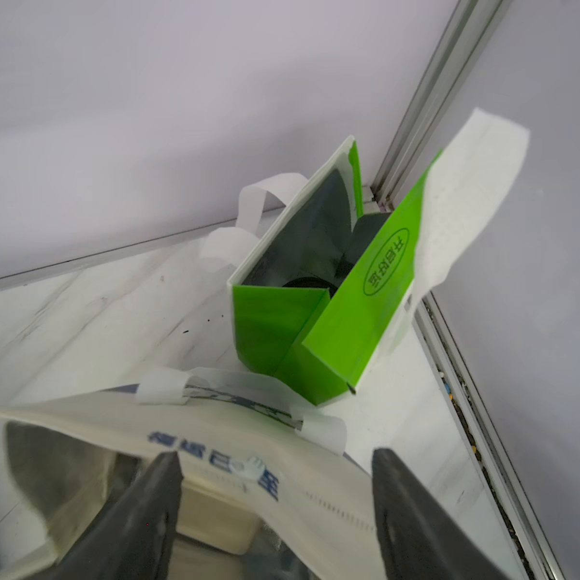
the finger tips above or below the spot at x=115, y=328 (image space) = below
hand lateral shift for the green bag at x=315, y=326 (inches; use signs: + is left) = -0.7
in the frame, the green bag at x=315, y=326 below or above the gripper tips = above
